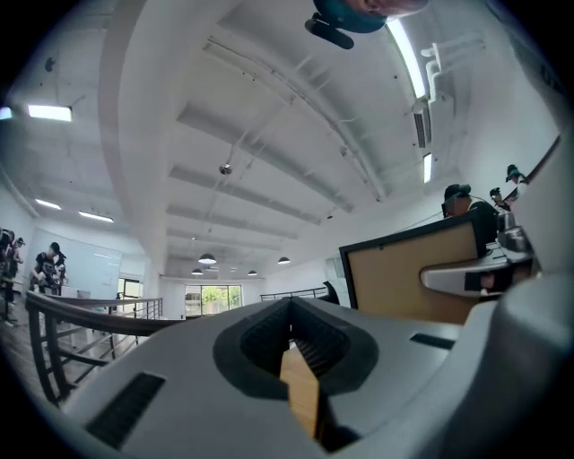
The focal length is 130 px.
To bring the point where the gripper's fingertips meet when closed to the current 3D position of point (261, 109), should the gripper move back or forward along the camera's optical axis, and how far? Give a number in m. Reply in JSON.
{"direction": "forward", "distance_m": 1.396}

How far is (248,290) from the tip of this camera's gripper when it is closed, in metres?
5.163

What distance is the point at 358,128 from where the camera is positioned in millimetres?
1787

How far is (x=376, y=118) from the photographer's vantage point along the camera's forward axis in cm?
159.9

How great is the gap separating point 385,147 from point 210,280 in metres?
6.211

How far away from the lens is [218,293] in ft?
14.351

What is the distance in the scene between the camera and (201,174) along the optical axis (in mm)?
2183

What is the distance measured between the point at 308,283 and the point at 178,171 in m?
4.540

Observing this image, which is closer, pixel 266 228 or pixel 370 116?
pixel 370 116

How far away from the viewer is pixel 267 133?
181.6 centimetres

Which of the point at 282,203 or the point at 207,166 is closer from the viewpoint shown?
the point at 207,166

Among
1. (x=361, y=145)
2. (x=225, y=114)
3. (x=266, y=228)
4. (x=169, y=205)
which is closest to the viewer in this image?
(x=225, y=114)

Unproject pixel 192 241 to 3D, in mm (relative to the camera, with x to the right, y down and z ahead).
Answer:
(-2773, 353, 3608)

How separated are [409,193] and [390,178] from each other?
34.47 inches

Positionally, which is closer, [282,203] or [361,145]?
[361,145]

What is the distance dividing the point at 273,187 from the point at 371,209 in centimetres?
285.9

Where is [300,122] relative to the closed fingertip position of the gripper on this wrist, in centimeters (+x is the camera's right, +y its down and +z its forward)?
(22.5, -165.3, 159.7)

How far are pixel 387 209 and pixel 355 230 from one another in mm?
1090

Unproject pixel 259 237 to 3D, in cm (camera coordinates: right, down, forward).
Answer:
(-78.6, 22.5, 412.9)

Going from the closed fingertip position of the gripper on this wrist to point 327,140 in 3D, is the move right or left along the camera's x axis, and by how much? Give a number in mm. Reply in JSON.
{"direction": "right", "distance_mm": 700}

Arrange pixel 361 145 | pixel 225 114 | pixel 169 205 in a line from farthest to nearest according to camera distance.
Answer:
pixel 169 205, pixel 361 145, pixel 225 114

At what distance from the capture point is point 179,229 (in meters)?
3.234

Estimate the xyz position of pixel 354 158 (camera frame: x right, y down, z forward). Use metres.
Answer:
(1.255, -1.297, 2.138)

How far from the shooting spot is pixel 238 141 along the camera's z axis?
1.814 metres

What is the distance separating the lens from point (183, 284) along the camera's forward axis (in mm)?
3985

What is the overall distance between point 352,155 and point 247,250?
13.002 feet

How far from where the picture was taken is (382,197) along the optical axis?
10.388 feet
